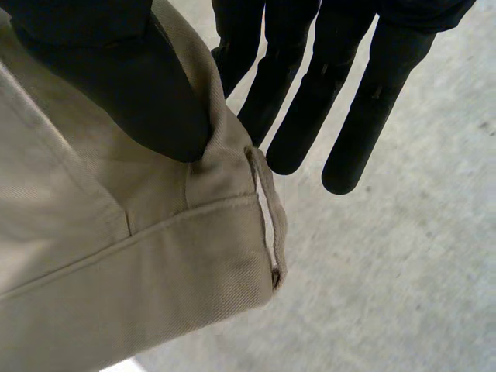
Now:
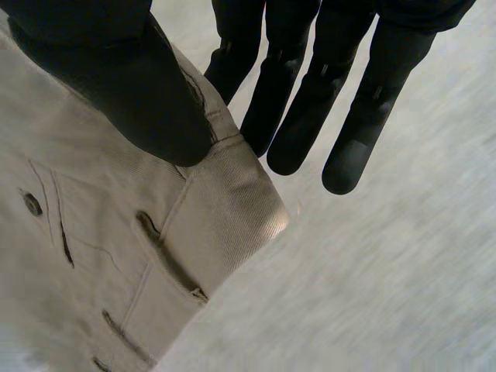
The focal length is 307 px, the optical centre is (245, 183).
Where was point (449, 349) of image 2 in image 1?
[475, 346]
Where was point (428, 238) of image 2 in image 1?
[434, 236]
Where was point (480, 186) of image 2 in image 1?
[480, 176]
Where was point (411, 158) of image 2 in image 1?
[403, 160]
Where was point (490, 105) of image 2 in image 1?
[476, 94]
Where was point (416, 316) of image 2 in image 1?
[435, 316]
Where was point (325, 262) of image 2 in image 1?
[334, 274]
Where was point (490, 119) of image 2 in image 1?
[479, 107]
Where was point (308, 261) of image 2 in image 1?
[318, 275]
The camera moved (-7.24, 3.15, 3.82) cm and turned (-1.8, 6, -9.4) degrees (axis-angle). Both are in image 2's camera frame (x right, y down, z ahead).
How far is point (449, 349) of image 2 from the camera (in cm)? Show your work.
In image 1: (475, 346)
Lens distortion: small
With the camera's turn undone = (475, 346) rotated by (1.8, -6, 9.4) degrees = (399, 354)
Parallax in x = 399 - 449 = -50 px
Pixels from centre = 399 - 245 = 154 px
Depth = (focal length · move right - pixels from centre · move ahead) / parallax = (307 · (-7.24) - 154 · 3.82) / (-50) = (-2222.68 - 588.28) / (-50) = -2810.96 / (-50) = 56.2 cm
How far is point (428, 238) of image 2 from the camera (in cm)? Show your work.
In image 1: (434, 236)
Lens distortion: small
With the camera's turn undone = (434, 236) rotated by (1.8, -6, 9.4) degrees = (382, 249)
Parallax in x = 382 - 428 = -46 px
Pixels from centre = 382 - 245 = 137 px
Depth = (focal length · move right - pixels from centre · move ahead) / parallax = (307 · (-7.24) - 137 · 3.82) / (-46) = (-2222.68 - 523.34) / (-46) = -2746.02 / (-46) = 59.7 cm
